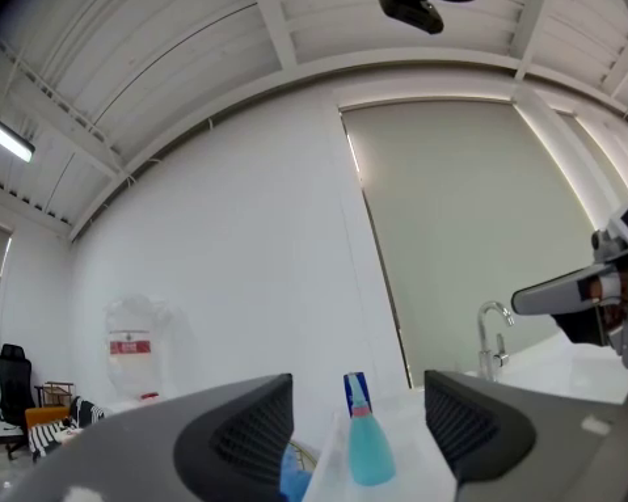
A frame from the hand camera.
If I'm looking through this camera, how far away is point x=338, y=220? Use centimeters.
Approximately 78.3 centimeters.
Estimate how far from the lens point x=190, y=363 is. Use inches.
29.7 inches.
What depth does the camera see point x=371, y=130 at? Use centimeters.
Roughly 115.5 centimeters from the viewpoint.
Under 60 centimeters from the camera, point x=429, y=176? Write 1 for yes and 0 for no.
0
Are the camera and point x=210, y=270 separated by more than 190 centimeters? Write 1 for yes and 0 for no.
0
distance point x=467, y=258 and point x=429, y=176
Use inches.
I get 19.4 inches.
